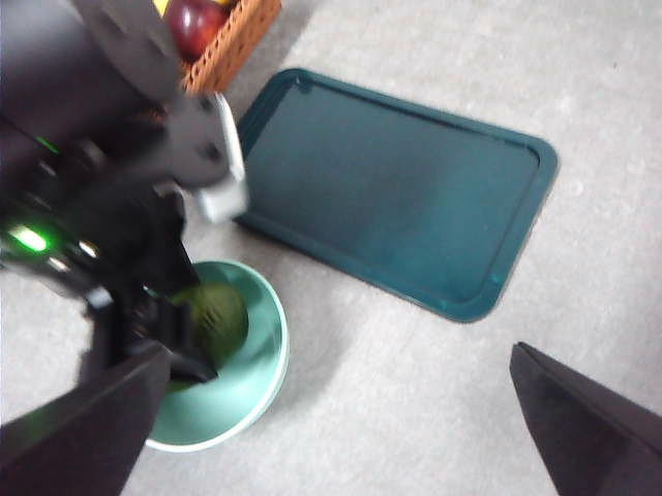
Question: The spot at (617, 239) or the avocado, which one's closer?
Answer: the avocado

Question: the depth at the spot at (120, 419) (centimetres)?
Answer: approx. 10.0 cm

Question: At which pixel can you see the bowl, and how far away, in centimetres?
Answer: (259, 383), 33.2 cm

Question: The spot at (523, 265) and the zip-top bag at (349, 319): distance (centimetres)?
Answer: can't see any zip-top bag

